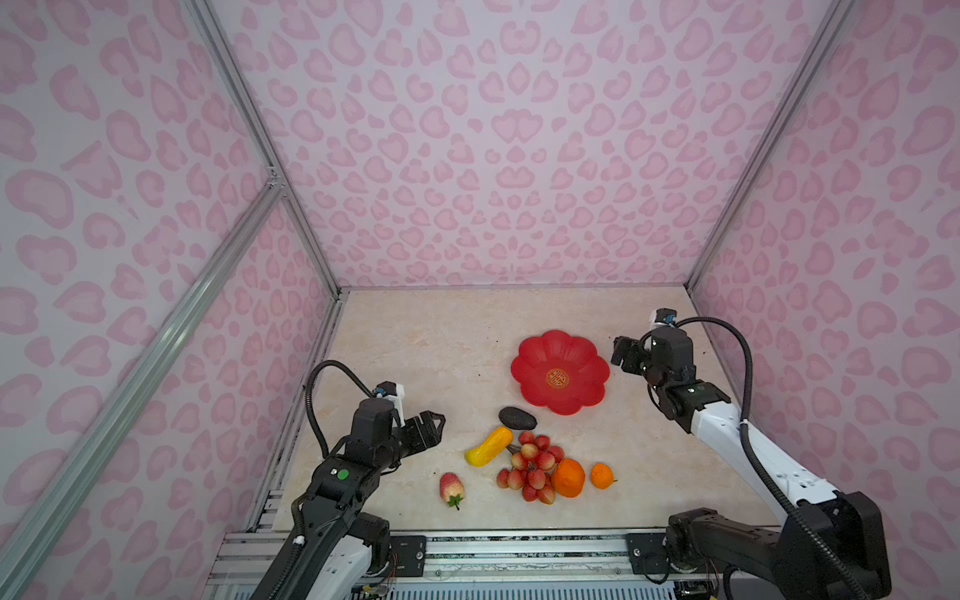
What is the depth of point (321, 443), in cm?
59.1
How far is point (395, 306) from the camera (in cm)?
120.0
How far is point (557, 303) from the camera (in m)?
1.192
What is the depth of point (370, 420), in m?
0.581
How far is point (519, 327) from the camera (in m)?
1.135
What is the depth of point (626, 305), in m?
1.202
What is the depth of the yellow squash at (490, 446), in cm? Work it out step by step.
True size ≈ 12.3 cm
Opposite edges: (468, 463), (512, 430)
Apparent size = √((512 - 468)² + (463 - 430)²) = 55 px
Focal length ≈ 370 px
Distance from the camera = focal length × true size / apparent size = 370 × 12.3 / 55 = 82.7 cm
